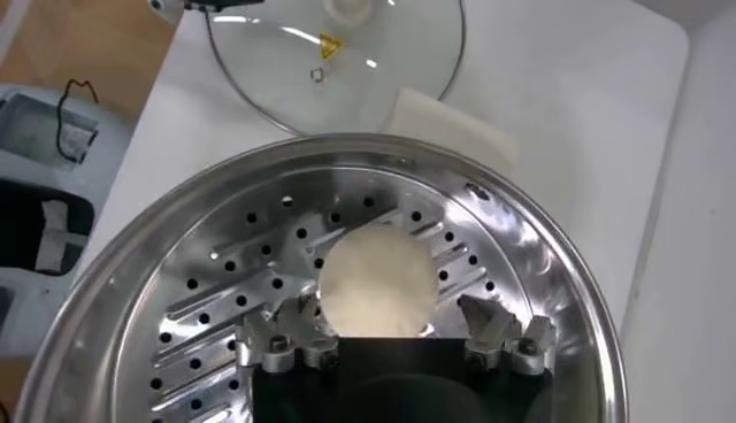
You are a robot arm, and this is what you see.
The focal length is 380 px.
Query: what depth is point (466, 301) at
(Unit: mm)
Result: I'd say 212 millimetres.
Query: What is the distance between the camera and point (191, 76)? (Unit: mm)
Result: I'd estimate 391 millimetres.
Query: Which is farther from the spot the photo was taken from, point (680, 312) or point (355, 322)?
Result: Farther: point (680, 312)
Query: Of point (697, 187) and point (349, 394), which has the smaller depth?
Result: Point (349, 394) is the nearer one.
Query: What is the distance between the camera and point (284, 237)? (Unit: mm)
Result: Roughly 247 millimetres.
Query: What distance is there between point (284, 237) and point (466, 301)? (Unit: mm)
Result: 121 millimetres
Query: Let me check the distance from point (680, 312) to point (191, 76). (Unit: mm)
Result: Close to 581 millimetres.
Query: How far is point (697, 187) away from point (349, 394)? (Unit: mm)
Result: approx 492 millimetres
